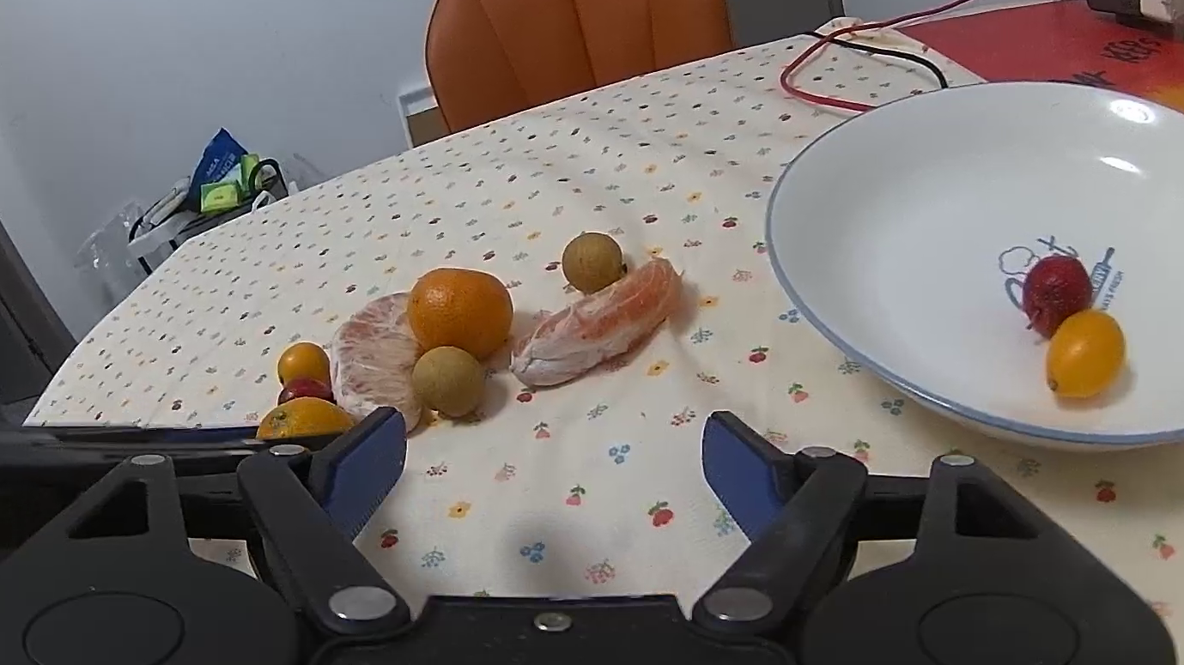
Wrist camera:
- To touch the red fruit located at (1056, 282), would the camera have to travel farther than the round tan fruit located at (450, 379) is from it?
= no
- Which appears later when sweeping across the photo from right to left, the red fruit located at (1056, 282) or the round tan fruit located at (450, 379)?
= the round tan fruit
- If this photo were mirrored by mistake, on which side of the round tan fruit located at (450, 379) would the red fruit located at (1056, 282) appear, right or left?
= left
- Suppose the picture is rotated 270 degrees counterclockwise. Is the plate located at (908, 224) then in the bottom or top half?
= bottom
